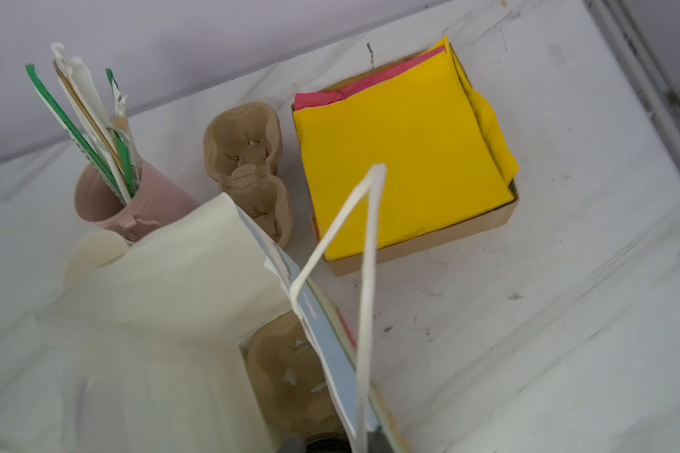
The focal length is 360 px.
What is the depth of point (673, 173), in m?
0.375
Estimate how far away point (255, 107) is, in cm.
47.3
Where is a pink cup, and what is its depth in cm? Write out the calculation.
Location: (159, 204)
Opposite edges: (119, 233), (150, 165)
Size in pixels = √((150 − 119)² + (233 − 165)²) = 75 px
Real size ≈ 8.1 cm
Distance from the camera = focal length × real size ÷ size in pixels = 360 × 8.1 ÷ 75 = 38.9 cm
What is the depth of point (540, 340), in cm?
35.8
